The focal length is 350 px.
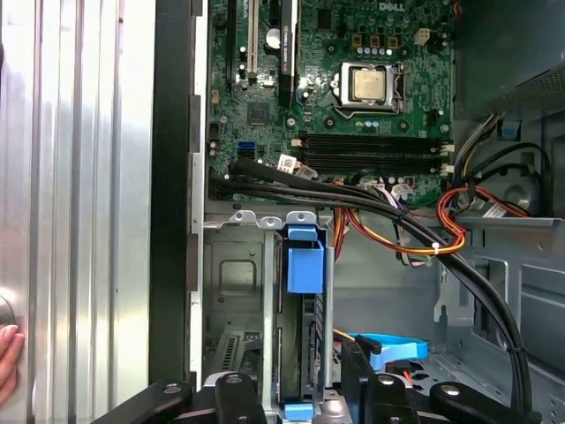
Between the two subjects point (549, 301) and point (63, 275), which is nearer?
point (549, 301)

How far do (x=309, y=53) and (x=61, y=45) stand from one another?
25.0cm

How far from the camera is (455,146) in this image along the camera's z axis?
364mm

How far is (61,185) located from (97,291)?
0.113m

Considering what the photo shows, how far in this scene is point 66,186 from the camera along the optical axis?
1.145ft

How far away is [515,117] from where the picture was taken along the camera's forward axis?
0.355 metres

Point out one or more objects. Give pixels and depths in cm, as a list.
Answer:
- disk [299, 336]: 21.0 cm

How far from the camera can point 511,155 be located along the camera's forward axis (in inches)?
14.45

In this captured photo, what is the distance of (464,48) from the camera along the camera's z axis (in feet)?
1.137

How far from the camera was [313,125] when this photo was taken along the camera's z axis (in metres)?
0.346

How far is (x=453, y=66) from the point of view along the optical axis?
360 mm

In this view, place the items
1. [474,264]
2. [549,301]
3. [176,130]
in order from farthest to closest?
1. [474,264]
2. [549,301]
3. [176,130]

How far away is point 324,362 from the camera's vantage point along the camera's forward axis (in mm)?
214

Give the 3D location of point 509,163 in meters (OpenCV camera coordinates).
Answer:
(0.241, -0.056, 0.367)

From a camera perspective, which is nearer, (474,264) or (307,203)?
(307,203)

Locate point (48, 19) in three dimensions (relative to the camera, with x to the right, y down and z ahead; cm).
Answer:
(-23.6, -19.8, 34.8)

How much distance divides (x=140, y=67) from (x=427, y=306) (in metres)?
0.389

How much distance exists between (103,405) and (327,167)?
1.084 feet
